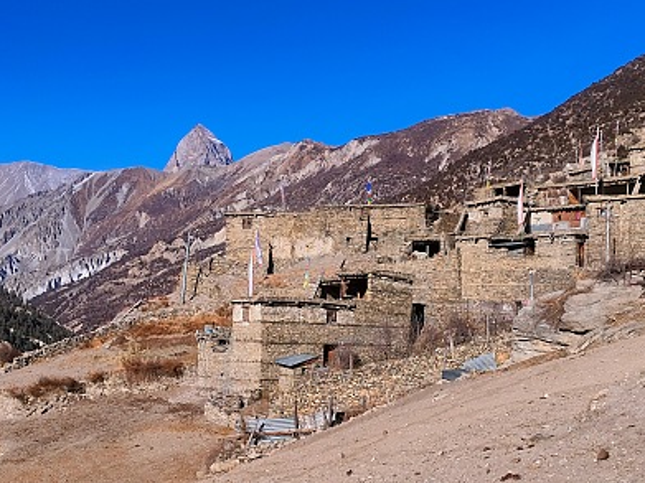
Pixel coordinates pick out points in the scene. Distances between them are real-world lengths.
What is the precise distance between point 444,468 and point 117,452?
10.5 metres

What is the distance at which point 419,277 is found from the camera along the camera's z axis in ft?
97.8

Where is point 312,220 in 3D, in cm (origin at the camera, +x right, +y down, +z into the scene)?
(-46, -94, 3999)

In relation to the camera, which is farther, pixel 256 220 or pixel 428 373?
pixel 256 220

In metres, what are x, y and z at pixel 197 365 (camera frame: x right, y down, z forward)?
(-3.79, 3.73, 27.37)

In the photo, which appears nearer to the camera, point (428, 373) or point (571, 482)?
point (571, 482)

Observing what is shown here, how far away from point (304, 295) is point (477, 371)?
12992mm

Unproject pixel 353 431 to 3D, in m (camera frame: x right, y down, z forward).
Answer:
(0.48, 3.02, 14.68)

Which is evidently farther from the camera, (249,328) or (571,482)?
(249,328)

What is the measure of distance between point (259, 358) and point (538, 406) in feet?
40.8

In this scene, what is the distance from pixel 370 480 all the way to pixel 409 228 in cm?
2797

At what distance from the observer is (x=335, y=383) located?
2035 centimetres

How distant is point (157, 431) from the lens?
66.1ft

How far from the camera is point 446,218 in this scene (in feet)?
132

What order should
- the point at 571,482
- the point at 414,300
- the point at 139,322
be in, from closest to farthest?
the point at 571,482 → the point at 414,300 → the point at 139,322

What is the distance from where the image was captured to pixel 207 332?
1015 inches

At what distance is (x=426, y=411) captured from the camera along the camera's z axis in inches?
563

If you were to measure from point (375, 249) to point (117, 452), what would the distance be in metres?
20.6

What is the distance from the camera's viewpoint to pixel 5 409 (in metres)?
25.9

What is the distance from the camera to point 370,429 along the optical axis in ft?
46.7

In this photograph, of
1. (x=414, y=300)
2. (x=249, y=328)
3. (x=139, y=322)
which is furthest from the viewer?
(x=139, y=322)

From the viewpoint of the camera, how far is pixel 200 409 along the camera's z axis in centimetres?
2226

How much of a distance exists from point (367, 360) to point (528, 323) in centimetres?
432
